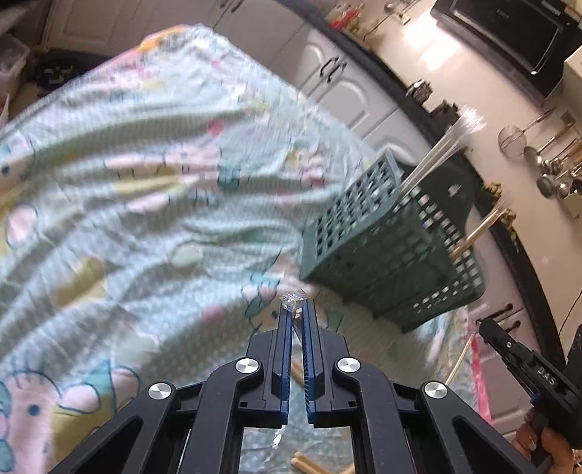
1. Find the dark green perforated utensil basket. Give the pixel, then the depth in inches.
[388, 238], 8.3 in
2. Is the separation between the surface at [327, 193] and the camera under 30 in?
yes
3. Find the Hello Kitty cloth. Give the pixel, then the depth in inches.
[113, 193], 6.7 in
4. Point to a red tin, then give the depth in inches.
This photo doesn't show any red tin.
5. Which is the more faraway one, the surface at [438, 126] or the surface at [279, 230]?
The surface at [438, 126] is further.
